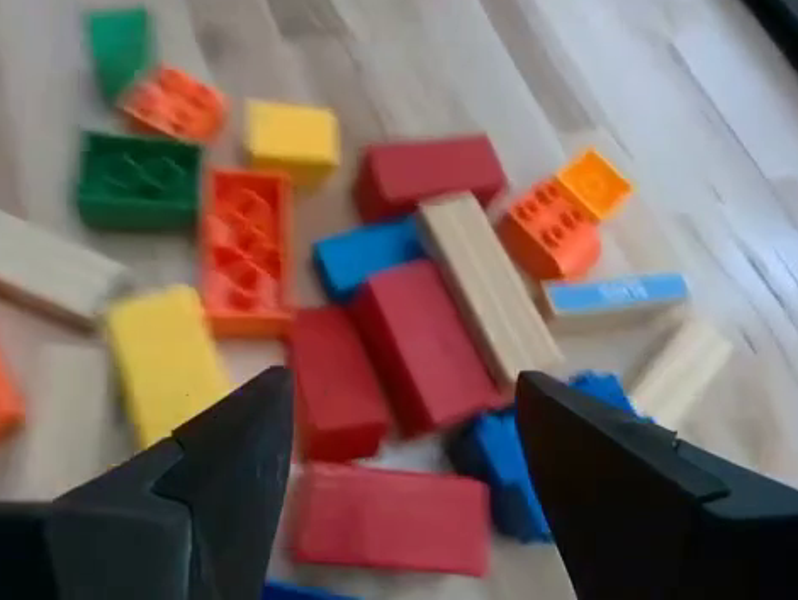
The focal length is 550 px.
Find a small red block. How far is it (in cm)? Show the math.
Pixel: (406, 316)
Edges: (389, 268), (456, 422)
Size in the image = √((456 − 389)² + (422 − 268)²) = 168 px
Real size ≈ 6.1 cm
Depth = focal length × real size ÷ size in the image = 550 × 6.1 ÷ 168 = 20.0 cm
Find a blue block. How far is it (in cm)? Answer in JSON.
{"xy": [372, 249], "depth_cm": 22.9}
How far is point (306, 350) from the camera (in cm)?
20.7
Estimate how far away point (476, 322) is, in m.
0.201
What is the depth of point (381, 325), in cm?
20.5
